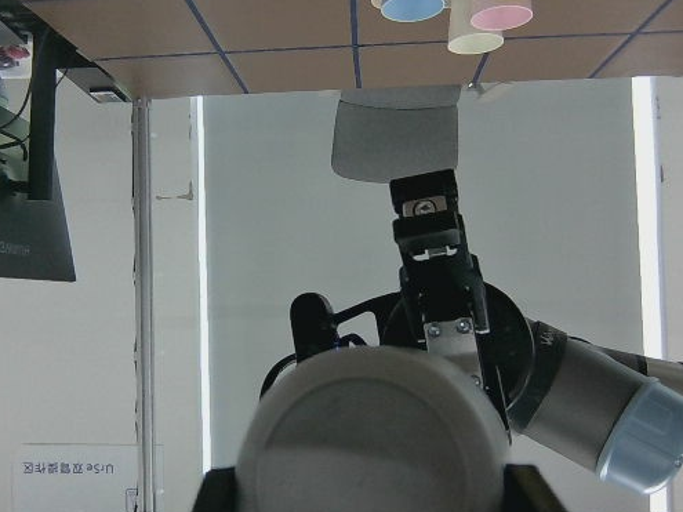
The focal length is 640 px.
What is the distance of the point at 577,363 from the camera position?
42.6cm

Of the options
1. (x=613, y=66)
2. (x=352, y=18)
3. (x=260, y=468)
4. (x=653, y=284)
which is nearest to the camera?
(x=260, y=468)

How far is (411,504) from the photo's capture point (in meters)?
0.138

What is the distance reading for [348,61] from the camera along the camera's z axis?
120.2 cm

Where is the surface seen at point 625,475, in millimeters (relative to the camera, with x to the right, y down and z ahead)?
(183, 142, 417)

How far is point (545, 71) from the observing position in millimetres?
1299

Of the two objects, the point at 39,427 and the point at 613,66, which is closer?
the point at 613,66

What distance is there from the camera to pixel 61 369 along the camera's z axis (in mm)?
2453

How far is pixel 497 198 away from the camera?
8.000ft

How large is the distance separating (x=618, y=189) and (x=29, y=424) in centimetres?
241.8

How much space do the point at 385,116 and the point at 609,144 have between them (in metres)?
0.931

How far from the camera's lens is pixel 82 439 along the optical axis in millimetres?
2437

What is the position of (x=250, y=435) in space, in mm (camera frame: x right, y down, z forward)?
(-21, 41, 147)

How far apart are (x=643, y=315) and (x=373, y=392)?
2.513 meters

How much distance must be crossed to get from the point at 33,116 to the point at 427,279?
1.024 meters

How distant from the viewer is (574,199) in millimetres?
2428

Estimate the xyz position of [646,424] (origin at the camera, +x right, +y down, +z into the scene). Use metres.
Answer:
(0.192, 0.106, 0.410)

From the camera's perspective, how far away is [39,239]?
3.896 ft

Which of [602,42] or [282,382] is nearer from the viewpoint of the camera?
[282,382]

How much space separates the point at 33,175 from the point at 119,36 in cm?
28.6

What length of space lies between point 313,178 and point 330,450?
234.8 centimetres

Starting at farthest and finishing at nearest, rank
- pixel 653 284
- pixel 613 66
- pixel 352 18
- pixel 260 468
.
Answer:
pixel 653 284 → pixel 613 66 → pixel 352 18 → pixel 260 468

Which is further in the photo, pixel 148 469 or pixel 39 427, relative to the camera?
pixel 39 427
